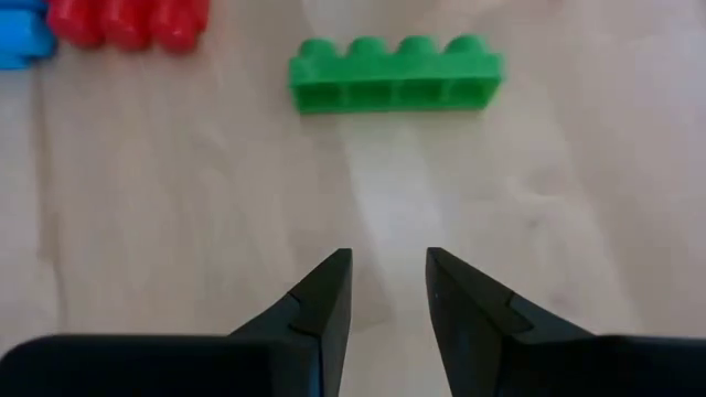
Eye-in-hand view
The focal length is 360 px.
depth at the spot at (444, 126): 23.3 cm
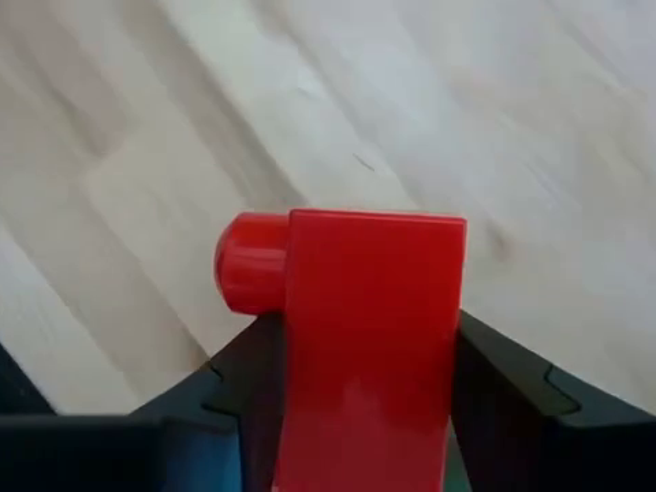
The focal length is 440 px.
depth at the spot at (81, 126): 23.1 cm
